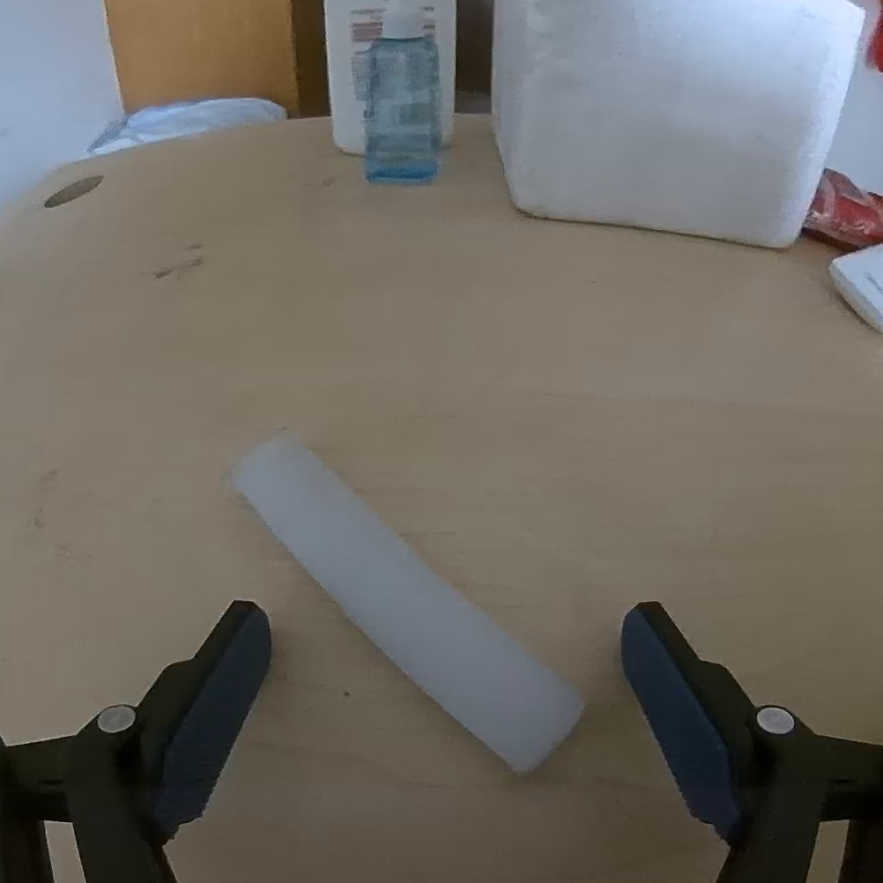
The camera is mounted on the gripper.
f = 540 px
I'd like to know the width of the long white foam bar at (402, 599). The long white foam bar at (402, 599): about 2.2 centimetres.
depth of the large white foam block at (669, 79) Somewhere near 18.4 centimetres.
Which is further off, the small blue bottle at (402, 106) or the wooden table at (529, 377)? Farther: the small blue bottle
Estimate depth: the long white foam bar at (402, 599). Roughly 12.1 centimetres from the viewpoint.
